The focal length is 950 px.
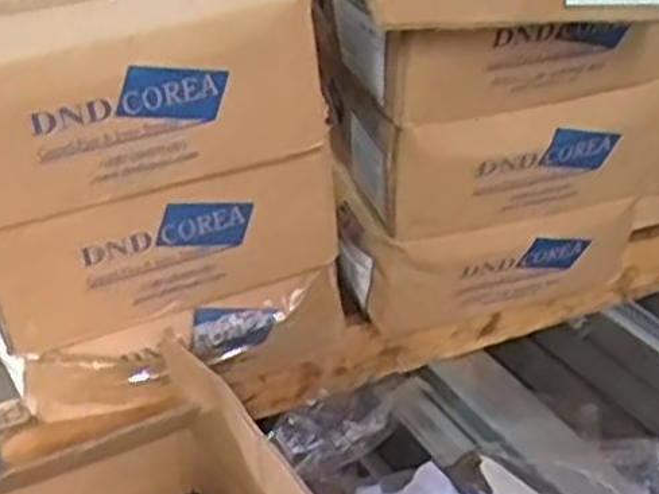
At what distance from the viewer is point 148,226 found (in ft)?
2.565

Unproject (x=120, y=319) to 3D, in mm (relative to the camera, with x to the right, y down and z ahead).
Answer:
(-179, 62, 805)

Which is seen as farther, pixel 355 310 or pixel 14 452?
pixel 355 310

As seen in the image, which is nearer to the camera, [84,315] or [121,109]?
[121,109]

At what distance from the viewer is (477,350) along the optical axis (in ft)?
3.615

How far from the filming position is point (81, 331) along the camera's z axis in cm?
79.1

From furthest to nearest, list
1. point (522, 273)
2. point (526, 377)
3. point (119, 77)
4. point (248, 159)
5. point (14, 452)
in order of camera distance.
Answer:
point (526, 377) → point (522, 273) → point (14, 452) → point (248, 159) → point (119, 77)

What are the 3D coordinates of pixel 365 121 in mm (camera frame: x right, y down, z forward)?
(35, -122, 918)

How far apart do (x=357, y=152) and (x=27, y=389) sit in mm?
401

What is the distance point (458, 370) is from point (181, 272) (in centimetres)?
39.2

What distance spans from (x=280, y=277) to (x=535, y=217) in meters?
0.267

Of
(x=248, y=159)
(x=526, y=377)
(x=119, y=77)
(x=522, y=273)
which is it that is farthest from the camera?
(x=526, y=377)

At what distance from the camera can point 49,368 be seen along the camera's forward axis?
0.859 meters

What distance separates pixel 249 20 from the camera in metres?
0.698

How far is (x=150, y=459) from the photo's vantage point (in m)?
0.975

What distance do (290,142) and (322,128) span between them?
29mm

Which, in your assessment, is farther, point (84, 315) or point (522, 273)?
point (522, 273)

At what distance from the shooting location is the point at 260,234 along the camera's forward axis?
839 mm

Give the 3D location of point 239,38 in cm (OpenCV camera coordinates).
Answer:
(-6.7, -15.6, 70.3)

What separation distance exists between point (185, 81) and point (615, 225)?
0.561m

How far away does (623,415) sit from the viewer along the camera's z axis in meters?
1.069

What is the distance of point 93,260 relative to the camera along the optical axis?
77.0 centimetres

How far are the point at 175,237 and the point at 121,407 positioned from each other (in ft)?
0.620
